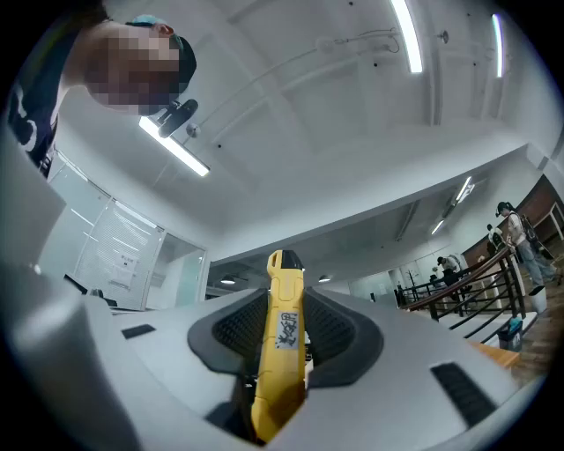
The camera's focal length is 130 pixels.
> how much further is pixel (292, 167) than pixel (266, 247) from the cam
A. 4.3 feet
B. 1.0 feet
C. 0.5 feet
D. 2.1 feet
D
> how much further is pixel (170, 182) than pixel (330, 128) from the cam
A. 1.3 feet
B. 2.8 feet
A
> how much further is pixel (306, 220) than pixel (367, 207) from the cam
A. 0.7 feet
B. 2.2 feet
C. 1.3 feet
C
